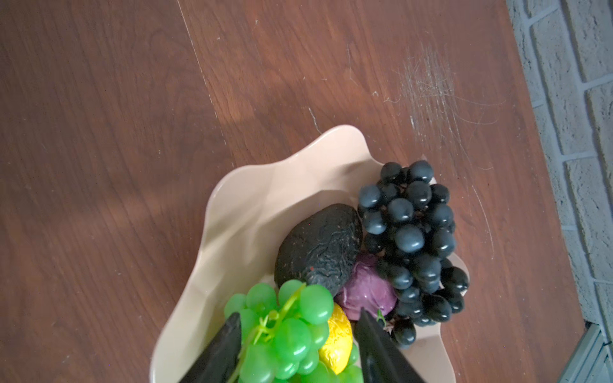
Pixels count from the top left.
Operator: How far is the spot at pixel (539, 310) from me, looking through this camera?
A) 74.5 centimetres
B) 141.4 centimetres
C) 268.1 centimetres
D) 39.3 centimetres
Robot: D
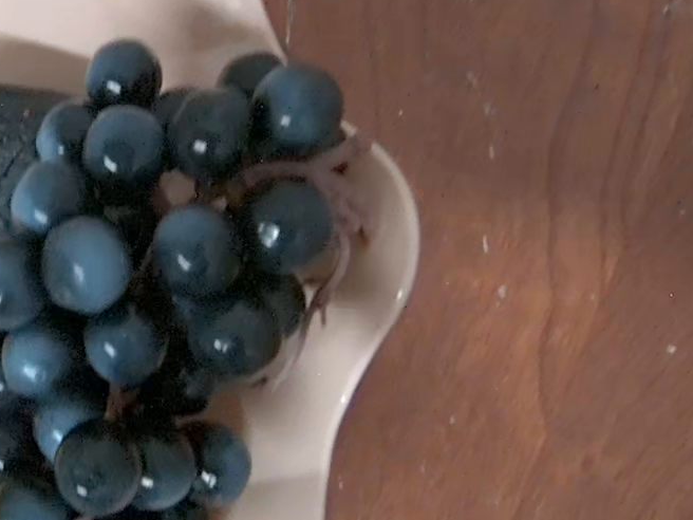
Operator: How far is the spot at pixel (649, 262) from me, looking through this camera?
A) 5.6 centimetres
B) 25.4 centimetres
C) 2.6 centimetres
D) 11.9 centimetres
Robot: B
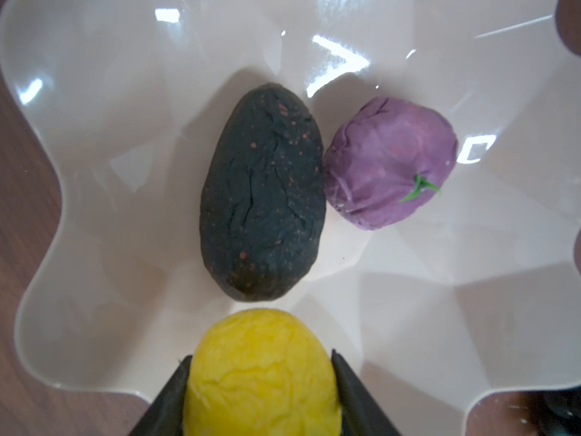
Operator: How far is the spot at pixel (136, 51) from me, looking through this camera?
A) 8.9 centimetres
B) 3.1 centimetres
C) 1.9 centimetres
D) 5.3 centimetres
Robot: A
